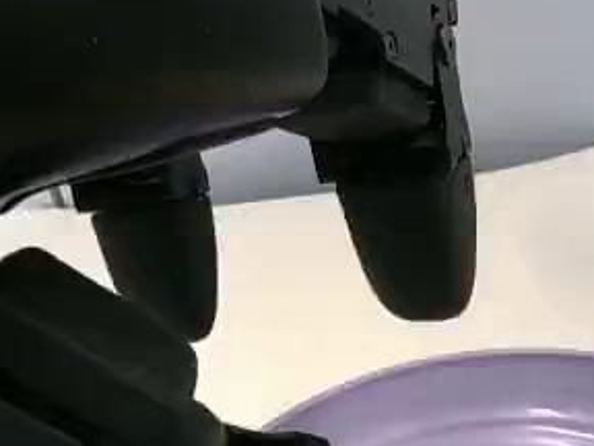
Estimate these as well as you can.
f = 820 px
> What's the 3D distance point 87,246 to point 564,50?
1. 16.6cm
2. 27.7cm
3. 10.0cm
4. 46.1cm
2
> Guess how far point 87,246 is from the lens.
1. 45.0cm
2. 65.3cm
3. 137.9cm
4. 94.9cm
1
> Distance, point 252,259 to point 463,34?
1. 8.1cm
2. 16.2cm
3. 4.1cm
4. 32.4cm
2
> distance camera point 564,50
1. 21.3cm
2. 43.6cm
2
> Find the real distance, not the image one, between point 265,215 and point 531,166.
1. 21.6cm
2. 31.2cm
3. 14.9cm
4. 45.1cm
3
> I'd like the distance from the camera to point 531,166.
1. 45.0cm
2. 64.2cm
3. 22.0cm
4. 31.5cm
1
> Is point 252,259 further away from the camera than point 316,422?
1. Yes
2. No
1
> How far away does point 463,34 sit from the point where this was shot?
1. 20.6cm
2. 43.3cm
2
